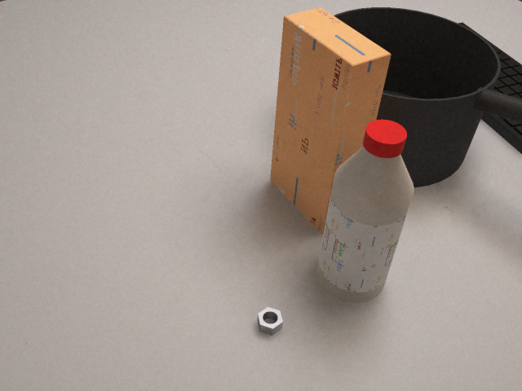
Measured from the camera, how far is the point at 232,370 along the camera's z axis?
45.5cm

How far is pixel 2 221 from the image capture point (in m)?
0.559

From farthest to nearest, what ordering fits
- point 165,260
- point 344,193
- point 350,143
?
point 165,260, point 350,143, point 344,193

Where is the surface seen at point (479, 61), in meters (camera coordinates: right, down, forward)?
(0.247, -0.152, 0.652)

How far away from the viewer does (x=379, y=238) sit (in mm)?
453

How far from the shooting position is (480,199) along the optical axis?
0.619 m

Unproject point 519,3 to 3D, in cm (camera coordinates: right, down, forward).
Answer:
(44.9, -33.3, 99.8)

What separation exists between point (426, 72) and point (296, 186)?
26.9 centimetres

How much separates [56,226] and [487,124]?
20.61 inches

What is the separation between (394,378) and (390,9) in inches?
17.26

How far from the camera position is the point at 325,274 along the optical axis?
50.9 centimetres

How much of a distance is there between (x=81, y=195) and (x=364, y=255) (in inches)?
11.79

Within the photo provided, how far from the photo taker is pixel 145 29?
85.9 cm

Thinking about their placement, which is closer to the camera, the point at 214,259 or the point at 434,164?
the point at 214,259

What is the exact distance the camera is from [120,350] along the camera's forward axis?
1.518 ft

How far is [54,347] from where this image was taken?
0.462m

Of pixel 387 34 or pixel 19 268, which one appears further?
pixel 387 34
